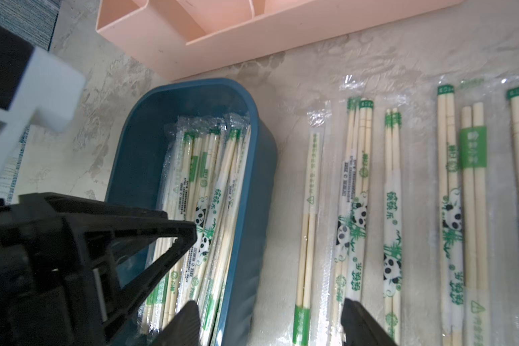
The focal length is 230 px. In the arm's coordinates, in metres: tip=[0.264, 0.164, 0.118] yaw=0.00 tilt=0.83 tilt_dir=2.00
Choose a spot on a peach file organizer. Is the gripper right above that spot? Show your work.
Peach file organizer: at (194, 32)
Spot straight below the gripper: (324, 290)
Gap right in the picture: about -0.116 m
Gap up in the picture: about 0.243 m
Picture right, in the arm's axes = (cos(yaw), sin(yaw)) = (cos(0.00), sin(0.00)) = (1.000, 0.000)
Picture up, in the arm's axes = (-sin(yaw), cos(yaw)) = (0.000, 1.000)
Move = gap right * picture right + gap up * picture up = -0.116 * (1.000, 0.000) + 0.243 * (0.000, 1.000) = (-0.116, 0.243) m
New position = tip + move = (0.264, 0.164) + (-0.116, 0.243) = (0.148, 0.407) m
Distance to move = sqrt((-0.116)^2 + 0.243^2) = 0.269 m
Lined up (within 0.02 m)? 0.269 >= 0.02, so no
